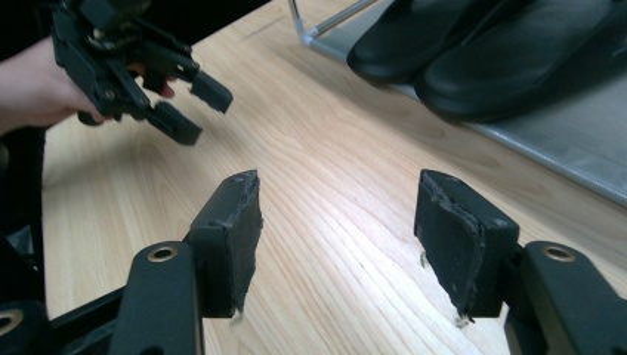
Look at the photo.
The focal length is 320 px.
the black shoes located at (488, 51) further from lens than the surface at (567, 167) Yes
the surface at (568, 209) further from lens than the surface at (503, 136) No
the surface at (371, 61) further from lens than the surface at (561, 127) Yes
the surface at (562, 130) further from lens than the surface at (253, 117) No
